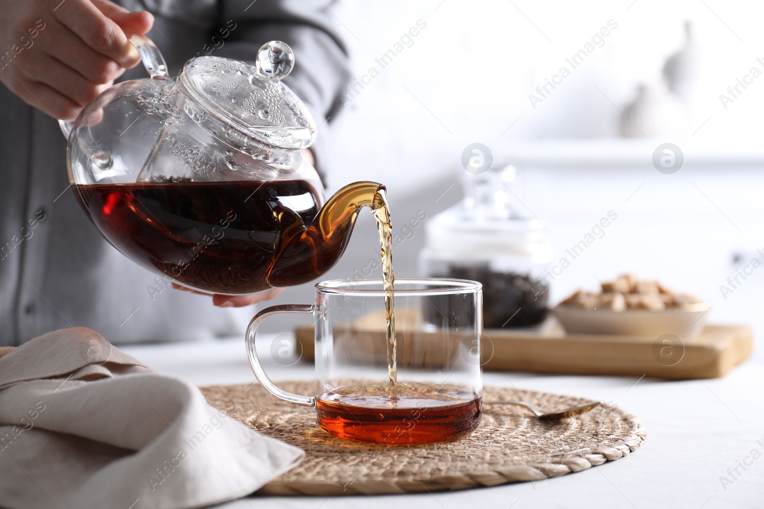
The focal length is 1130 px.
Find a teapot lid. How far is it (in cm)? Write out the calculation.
Pixel: (253, 95)
Endpoints: (187, 63), (315, 129)
Span in the image = √((315 - 187)² + (129 - 63)²) = 144 px
Actual span ≈ 8.3 cm
Distance = focal length × actual span / span in the image = 1130 × 8.3 / 144 = 65.1 cm
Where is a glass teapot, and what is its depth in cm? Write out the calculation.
Pixel: (211, 175)
Endpoints: (82, 114), (346, 240)
Span in the image = √((346 - 82)² + (240 - 114)²) = 293 px
Actual span ≈ 17.4 cm
Distance = focal length × actual span / span in the image = 1130 × 17.4 / 293 = 67.1 cm
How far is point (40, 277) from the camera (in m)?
1.08
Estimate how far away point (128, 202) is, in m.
0.68
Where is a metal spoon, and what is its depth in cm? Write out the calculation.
Pixel: (550, 413)
Endpoints: (483, 403), (598, 406)
Span in the image = √((598 - 483)² + (406 - 403)²) = 115 px
Actual span ≈ 7.3 cm
Distance = focal length × actual span / span in the image = 1130 × 7.3 / 115 = 71.7 cm
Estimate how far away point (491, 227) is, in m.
1.11
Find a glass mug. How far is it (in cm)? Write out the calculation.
Pixel: (366, 368)
Endpoints: (249, 352), (481, 368)
Span in the image = √((481 - 249)² + (368 - 352)²) = 233 px
Actual span ≈ 13.4 cm
Distance = focal length × actual span / span in the image = 1130 × 13.4 / 233 = 65.0 cm
